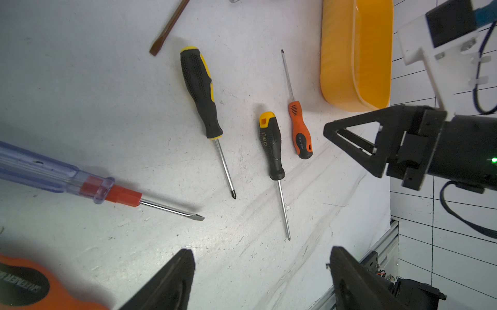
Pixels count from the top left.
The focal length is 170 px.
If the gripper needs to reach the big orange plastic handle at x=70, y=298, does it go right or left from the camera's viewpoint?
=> Left.
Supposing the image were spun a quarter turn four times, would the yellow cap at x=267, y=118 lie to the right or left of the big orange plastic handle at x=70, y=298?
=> Right.
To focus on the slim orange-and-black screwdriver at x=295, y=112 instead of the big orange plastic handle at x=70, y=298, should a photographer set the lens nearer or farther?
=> Farther.
